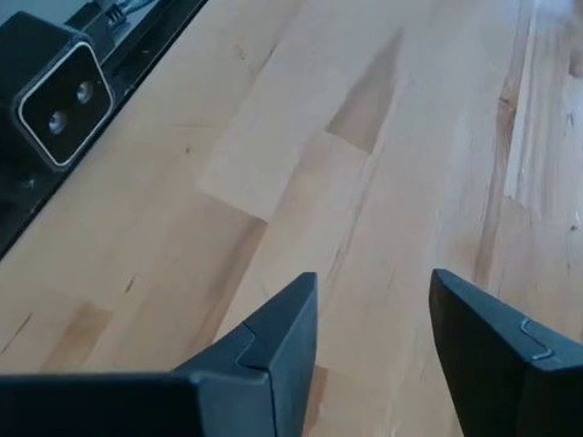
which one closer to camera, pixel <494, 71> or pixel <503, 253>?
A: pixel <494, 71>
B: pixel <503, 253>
B
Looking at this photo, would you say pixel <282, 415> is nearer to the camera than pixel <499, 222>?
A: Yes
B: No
A
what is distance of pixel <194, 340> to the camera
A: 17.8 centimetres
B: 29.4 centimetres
A
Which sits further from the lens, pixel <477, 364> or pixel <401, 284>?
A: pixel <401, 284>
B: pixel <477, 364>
A
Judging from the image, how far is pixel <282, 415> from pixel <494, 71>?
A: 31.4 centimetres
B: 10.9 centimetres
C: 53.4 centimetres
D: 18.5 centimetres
A
